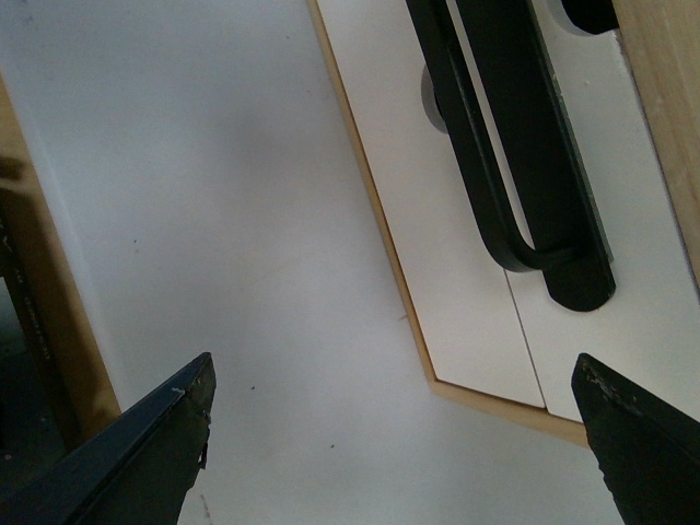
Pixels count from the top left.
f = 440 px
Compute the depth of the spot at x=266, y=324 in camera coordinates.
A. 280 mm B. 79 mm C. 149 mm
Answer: A
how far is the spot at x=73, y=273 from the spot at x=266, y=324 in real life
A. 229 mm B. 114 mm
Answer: B
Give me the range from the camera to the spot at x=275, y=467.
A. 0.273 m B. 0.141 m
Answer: A
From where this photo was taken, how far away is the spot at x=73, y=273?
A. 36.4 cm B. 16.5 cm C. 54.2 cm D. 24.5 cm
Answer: D
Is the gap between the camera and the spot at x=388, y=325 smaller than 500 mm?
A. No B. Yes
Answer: B
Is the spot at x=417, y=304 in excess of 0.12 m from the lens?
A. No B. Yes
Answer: B
